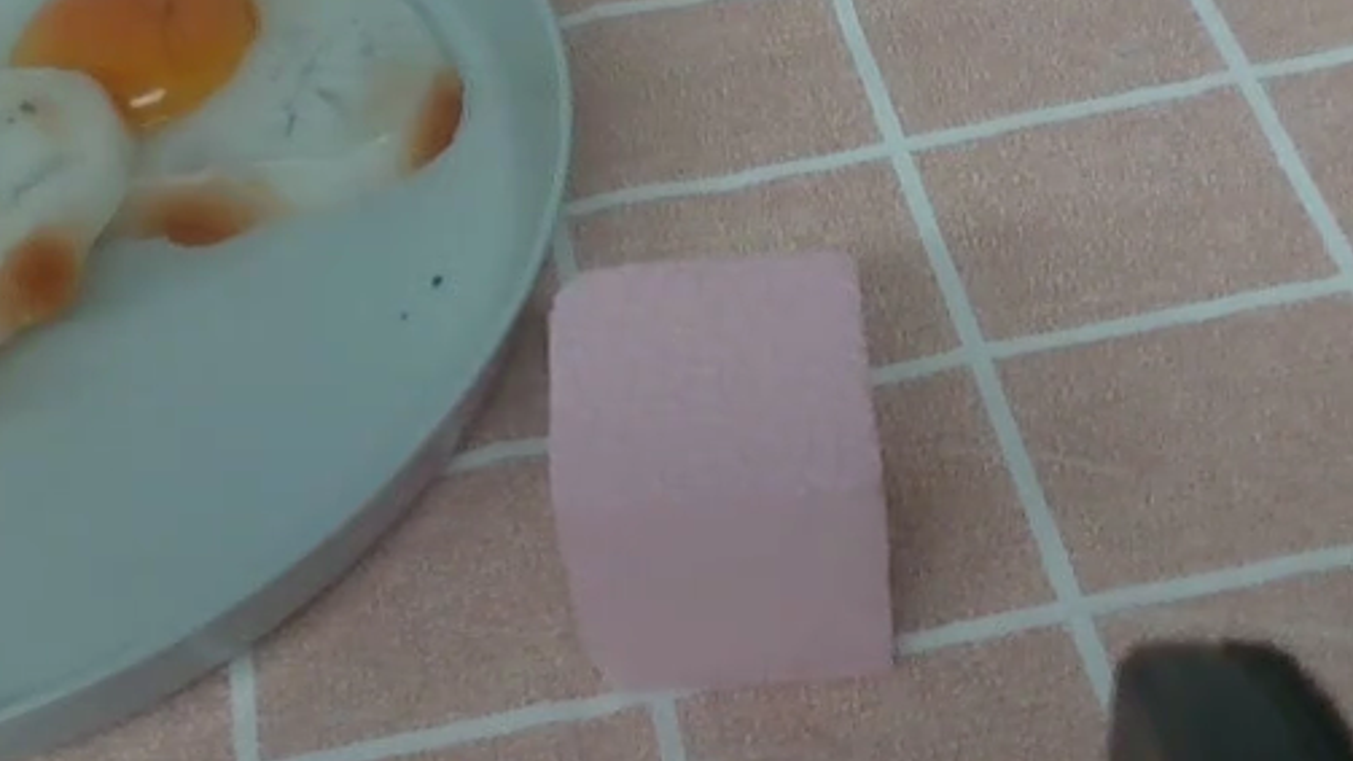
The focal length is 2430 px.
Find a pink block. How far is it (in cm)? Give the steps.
Pixel: (716, 423)
Edges: (698, 262), (734, 685)
Span in the image = sqrt((734 - 698)^2 + (685 - 262)^2) = 425 px
Real span: about 4.8 cm
Depth = focal length * real span / span in the image = 2430 * 4.8 / 425 = 27.4 cm
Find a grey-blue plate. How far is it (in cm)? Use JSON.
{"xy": [203, 436], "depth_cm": 31.1}
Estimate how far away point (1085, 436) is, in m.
0.292
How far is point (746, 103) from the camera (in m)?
0.343
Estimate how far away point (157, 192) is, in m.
0.337
